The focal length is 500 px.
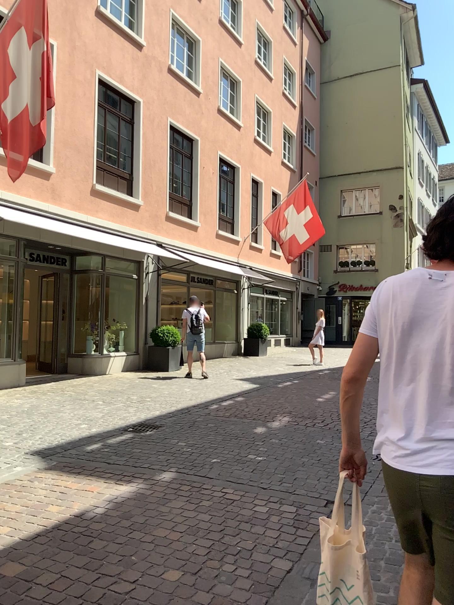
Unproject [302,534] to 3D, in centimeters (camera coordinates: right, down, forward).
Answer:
(48, 150, 324)

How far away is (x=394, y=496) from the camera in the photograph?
1450mm

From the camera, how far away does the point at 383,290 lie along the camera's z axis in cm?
153

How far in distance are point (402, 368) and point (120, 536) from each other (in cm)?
234

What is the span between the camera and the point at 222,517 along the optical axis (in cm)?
342

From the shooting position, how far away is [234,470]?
441cm

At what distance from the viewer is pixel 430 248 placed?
153cm

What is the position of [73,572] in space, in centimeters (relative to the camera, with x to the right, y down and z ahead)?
(-81, 143, 265)

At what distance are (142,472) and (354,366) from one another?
3.19 m

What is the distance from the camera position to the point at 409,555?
1547mm

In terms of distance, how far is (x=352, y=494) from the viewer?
1726 mm

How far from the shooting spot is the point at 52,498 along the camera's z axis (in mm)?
3631

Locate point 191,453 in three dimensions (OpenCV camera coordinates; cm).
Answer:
(-35, 147, 486)

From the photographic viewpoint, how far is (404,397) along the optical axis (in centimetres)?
145

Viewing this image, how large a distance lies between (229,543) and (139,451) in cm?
206
